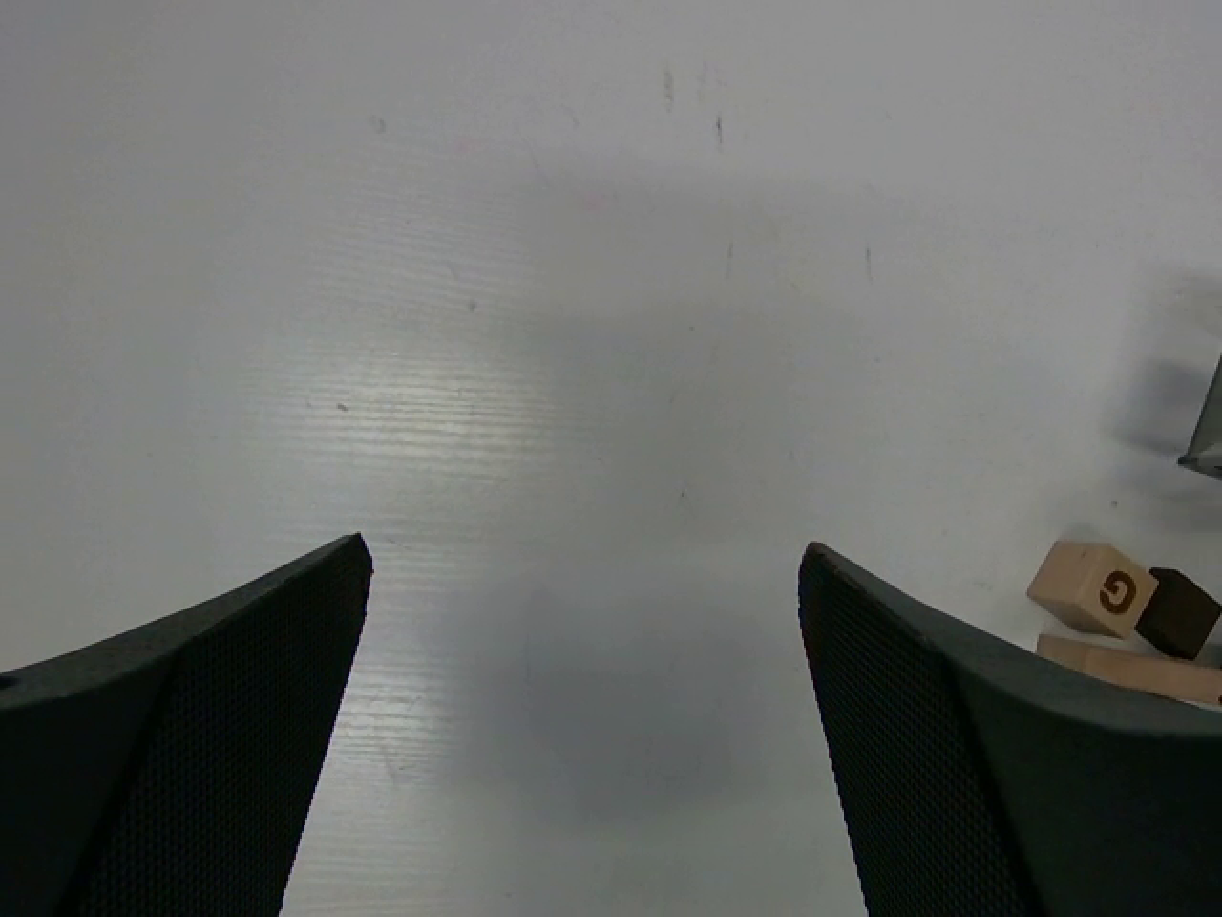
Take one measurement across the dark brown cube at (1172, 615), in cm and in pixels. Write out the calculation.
Physical size ≈ 3.3 cm
Opposite edges: (1155, 646), (1192, 581)
Size in the image = √((1192 − 1155)² + (646 − 581)²) = 75 px
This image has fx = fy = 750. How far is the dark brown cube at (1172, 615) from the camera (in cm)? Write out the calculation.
Distance from the camera = focal length × physical size / size in the image = 750 × 3.3 / 75 = 33.0 cm
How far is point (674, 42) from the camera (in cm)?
31.8
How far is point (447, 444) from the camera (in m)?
0.296
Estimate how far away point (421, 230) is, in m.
0.299
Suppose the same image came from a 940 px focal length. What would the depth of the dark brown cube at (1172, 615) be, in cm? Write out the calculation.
Distance from the camera = focal length × physical size / size in the image = 940 × 3.3 / 75 = 41.4 cm
